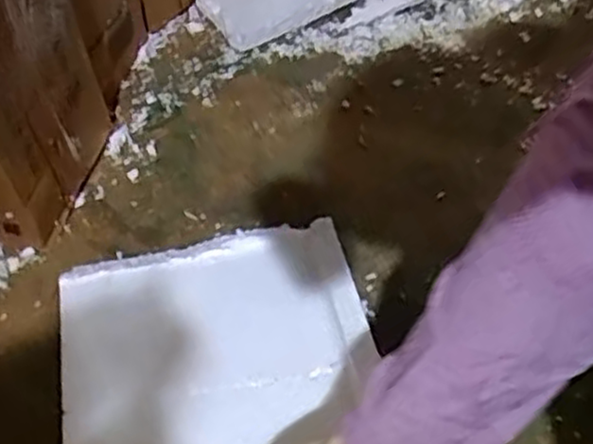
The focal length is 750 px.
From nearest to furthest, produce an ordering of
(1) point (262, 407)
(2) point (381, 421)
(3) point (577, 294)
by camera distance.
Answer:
1. (3) point (577, 294)
2. (2) point (381, 421)
3. (1) point (262, 407)

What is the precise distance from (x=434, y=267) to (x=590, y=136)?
1.185 feet

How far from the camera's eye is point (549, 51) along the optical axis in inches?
33.52

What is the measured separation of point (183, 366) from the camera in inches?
21.70

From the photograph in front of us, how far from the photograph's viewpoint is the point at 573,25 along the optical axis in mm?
876

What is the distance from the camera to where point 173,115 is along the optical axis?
785mm

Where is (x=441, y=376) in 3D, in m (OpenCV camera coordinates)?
(0.061, 0.066, 0.320)

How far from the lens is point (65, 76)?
0.652 metres

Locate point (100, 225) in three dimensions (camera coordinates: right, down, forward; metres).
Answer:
(-0.180, 0.003, 0.685)

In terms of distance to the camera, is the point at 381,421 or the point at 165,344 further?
the point at 165,344

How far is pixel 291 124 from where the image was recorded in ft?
2.543

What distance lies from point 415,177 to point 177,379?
0.309 metres

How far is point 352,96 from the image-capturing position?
0.796 meters

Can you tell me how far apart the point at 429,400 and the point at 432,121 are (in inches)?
19.53

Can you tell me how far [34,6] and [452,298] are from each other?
0.431 m

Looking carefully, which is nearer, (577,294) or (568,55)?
(577,294)

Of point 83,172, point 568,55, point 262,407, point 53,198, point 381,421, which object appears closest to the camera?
point 381,421

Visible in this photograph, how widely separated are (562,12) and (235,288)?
56.6 centimetres

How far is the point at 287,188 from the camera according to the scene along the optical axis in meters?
0.711

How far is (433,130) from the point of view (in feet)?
2.512

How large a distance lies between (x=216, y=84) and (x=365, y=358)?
0.385 m

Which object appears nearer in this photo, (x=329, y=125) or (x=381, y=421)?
(x=381, y=421)

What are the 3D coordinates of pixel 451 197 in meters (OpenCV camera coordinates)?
(0.144, -0.022, 0.696)
